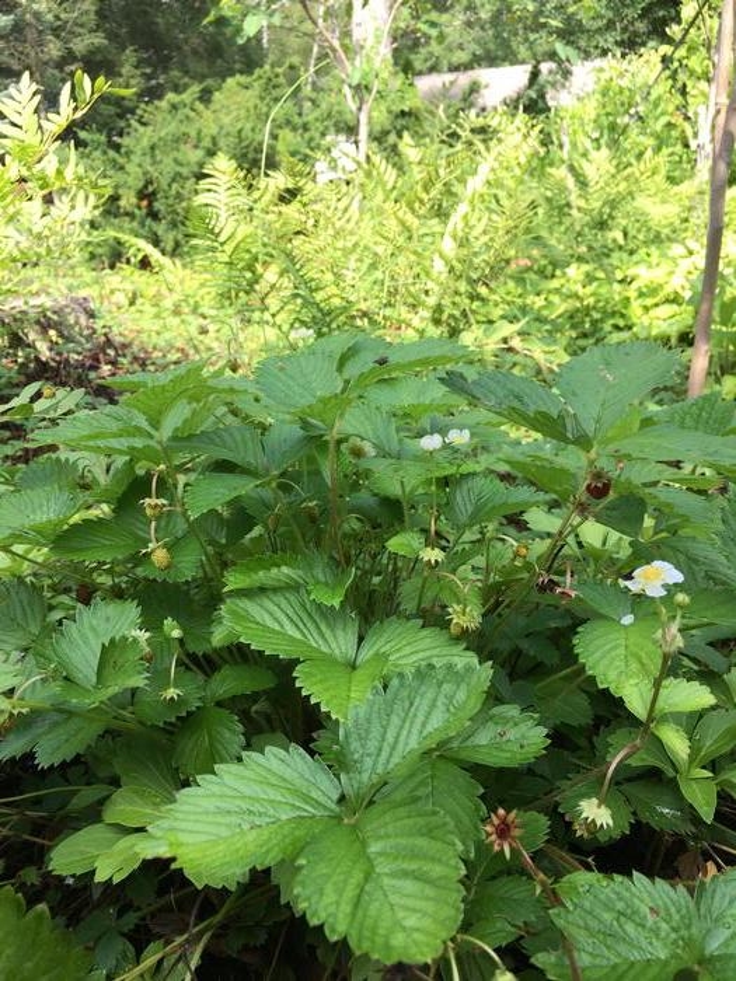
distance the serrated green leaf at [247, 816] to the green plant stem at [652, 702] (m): 0.098
